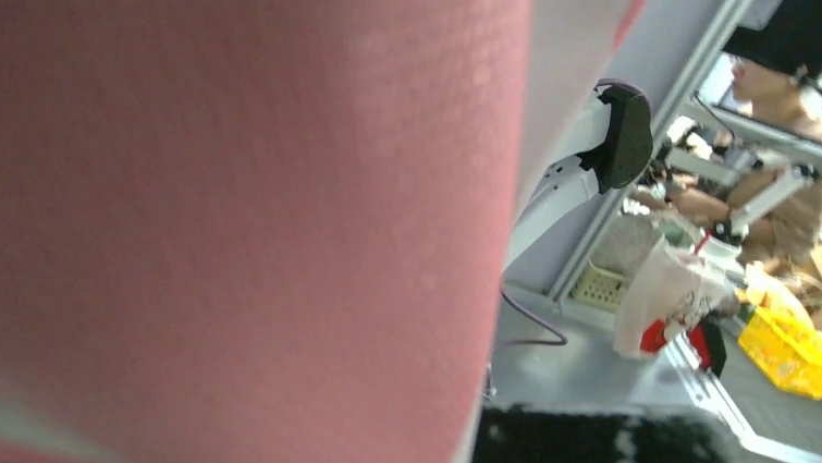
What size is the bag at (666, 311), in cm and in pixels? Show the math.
Real size ≈ 18.6 cm
Edges: (637, 357), (700, 258)
Size in pixels = √((700 − 637)² + (357 − 258)²) = 117 px
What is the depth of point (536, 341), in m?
0.770
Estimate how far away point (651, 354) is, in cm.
76.8
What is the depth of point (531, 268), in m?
0.866
